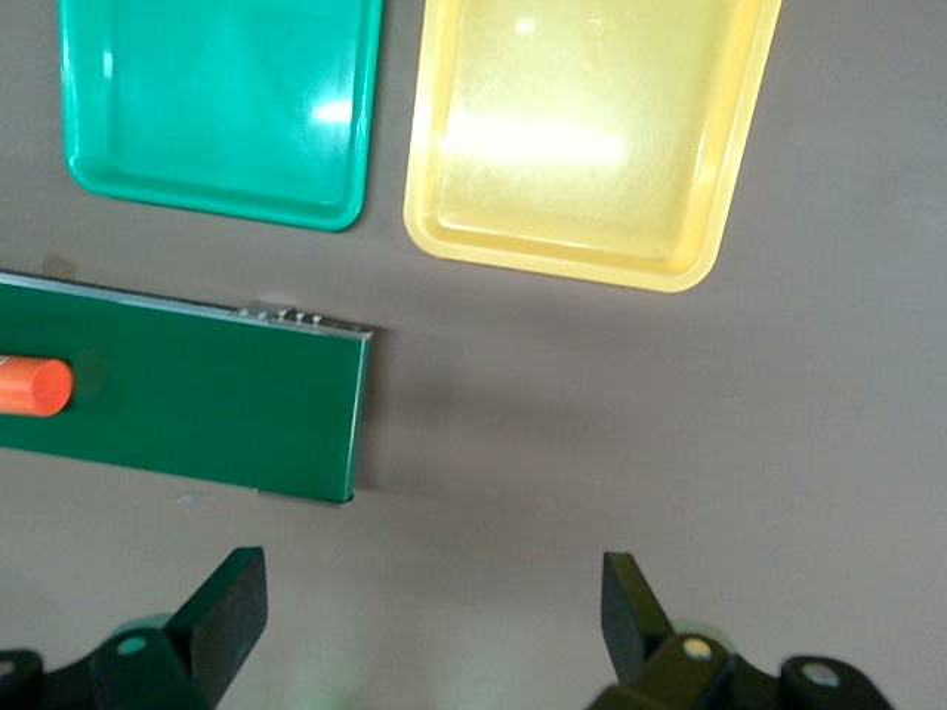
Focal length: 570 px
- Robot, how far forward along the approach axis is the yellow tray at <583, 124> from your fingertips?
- ~34 centimeters
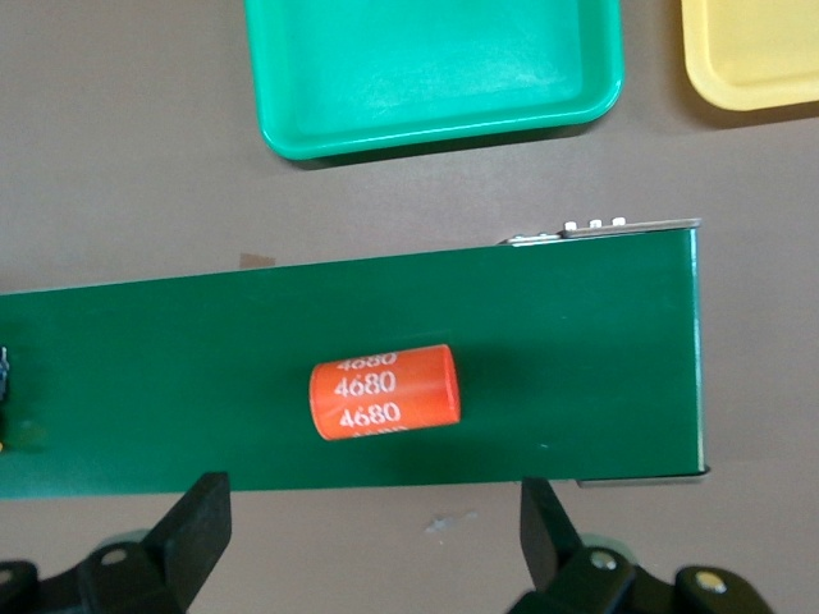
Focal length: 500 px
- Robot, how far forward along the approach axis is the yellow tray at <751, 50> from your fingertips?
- ~19 centimeters
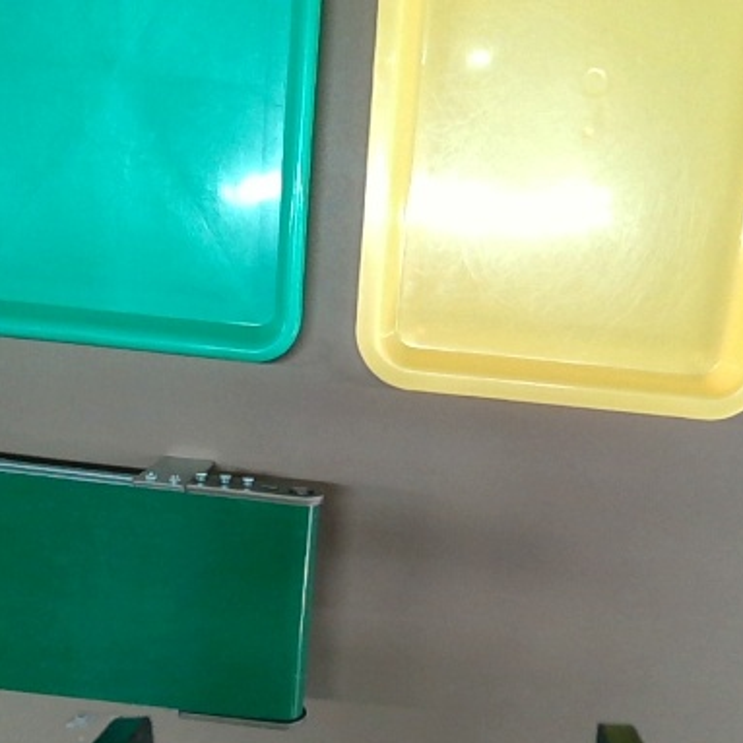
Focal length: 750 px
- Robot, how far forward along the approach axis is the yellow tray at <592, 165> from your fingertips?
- ~33 centimeters
